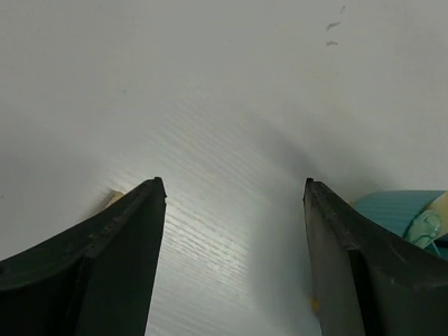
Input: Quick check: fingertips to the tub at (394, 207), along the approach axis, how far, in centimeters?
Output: approx. 8.0 centimeters
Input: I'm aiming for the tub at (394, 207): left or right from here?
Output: right
